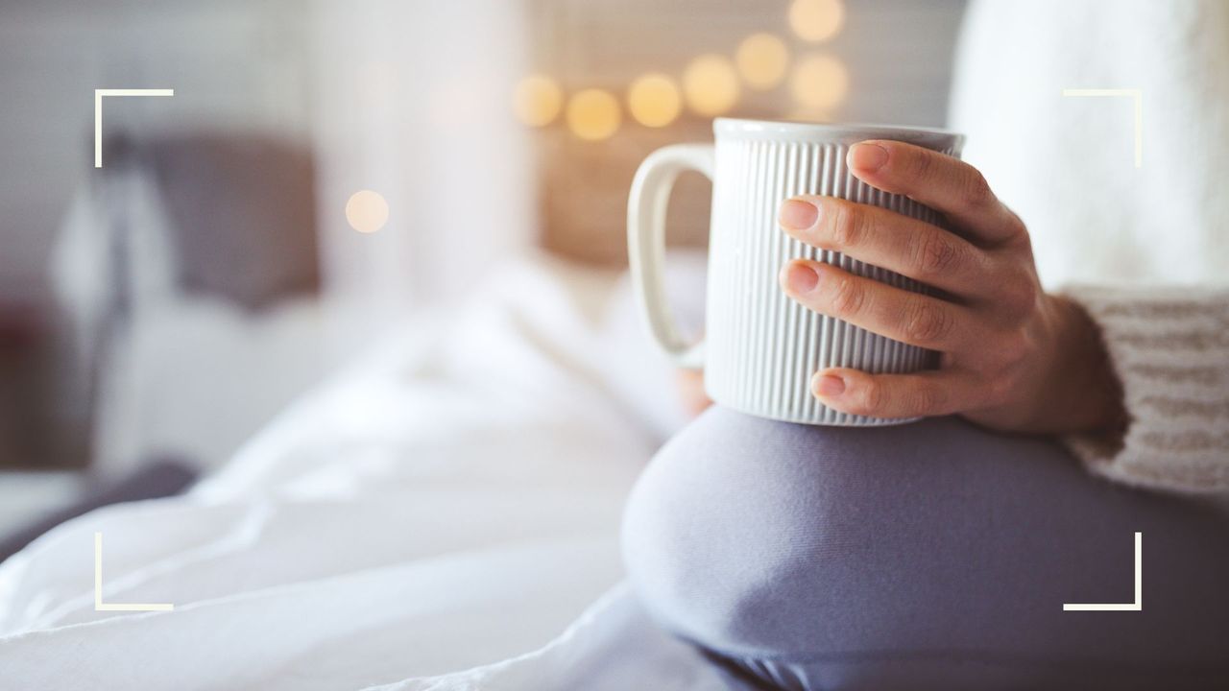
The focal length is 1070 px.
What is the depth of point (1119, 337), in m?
0.41
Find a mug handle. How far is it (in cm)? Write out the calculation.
Pixel: (654, 243)
Opposite edges: (662, 149), (679, 366)
Apparent size = sqrt((679 - 662)^2 + (366 - 149)^2) = 218 px
True size: about 8.2 cm
Depth = focal length * true size / apparent size = 1070 * 8.2 / 218 = 40.2 cm
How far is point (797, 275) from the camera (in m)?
0.33
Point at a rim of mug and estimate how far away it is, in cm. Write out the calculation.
Pixel: (831, 131)
Opposite edges: (713, 126), (964, 135)
Apparent size = sqrt((964 - 713)^2 + (135 - 126)^2) = 251 px
True size: about 7.7 cm
Depth = focal length * true size / apparent size = 1070 * 7.7 / 251 = 32.8 cm
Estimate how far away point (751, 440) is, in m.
0.38
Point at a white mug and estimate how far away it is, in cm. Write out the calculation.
Pixel: (755, 253)
Opposite edges: (758, 121), (782, 418)
Apparent size = sqrt((782 - 758)^2 + (418 - 121)^2) = 298 px
True size: about 9.8 cm
Depth = focal length * true size / apparent size = 1070 * 9.8 / 298 = 35.2 cm
